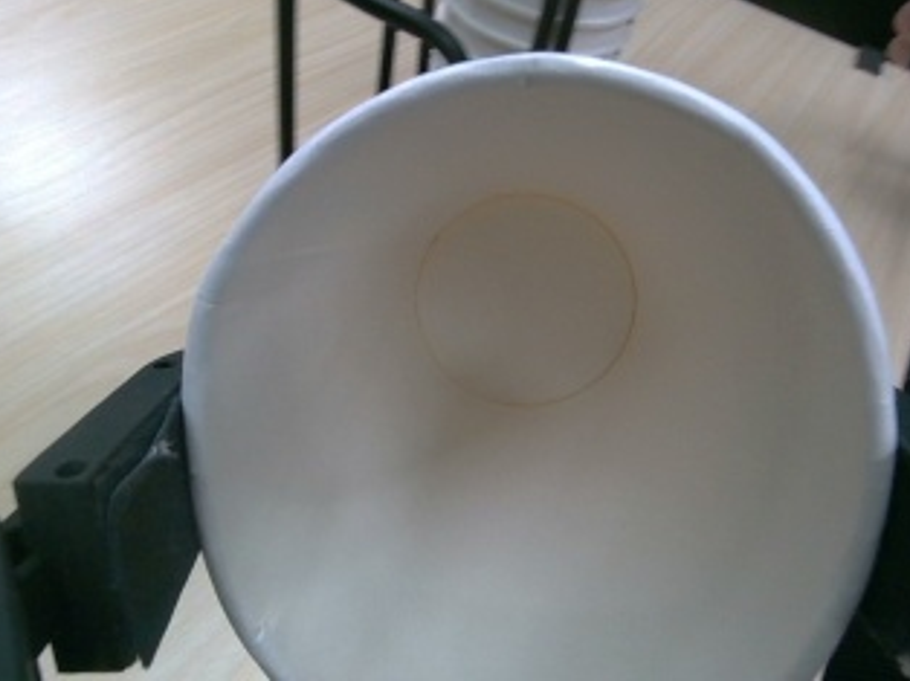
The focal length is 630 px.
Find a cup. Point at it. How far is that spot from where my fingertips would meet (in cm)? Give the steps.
Where the fingertips would meet: pixel (482, 375), depth ≈ 11.4 cm
Cup: pixel (523, 363), depth ≈ 11.5 cm
Forward = object depth - fingertip depth = 11.5 - 11.4 = 0.1 cm
Right of the fingertips ≈ 0.8 cm
Down from the fingertips ≈ -0.2 cm
Distance = √(forward² + right² + down²) = √(0.1² + 0.8² + (-0.2)²) = 0.8 cm
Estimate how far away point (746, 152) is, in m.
0.066
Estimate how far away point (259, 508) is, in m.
0.081
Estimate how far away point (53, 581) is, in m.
0.062
